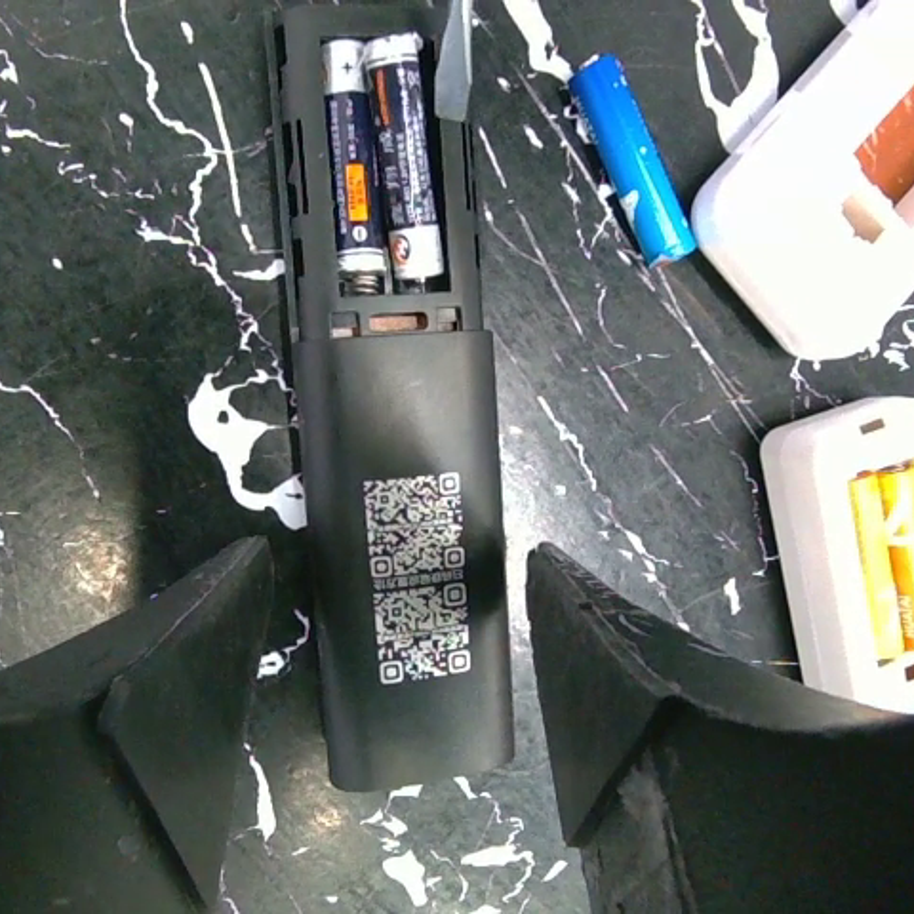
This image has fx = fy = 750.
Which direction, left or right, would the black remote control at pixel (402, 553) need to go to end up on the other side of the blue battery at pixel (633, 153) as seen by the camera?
Right.

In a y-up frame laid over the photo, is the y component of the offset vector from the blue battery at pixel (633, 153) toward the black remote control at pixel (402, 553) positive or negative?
Negative.

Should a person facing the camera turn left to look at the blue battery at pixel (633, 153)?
Yes.

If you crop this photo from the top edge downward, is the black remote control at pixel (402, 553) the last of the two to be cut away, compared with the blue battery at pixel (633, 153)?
Yes.

